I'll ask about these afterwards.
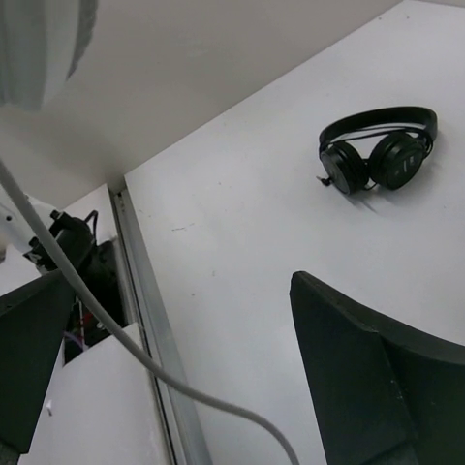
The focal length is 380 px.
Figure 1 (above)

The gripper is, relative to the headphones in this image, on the left.
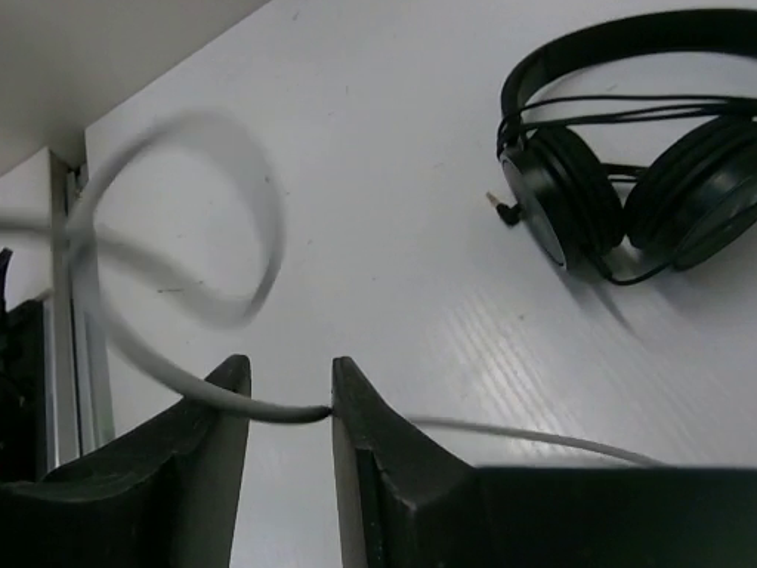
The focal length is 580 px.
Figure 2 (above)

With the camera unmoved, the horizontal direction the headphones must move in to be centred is left.
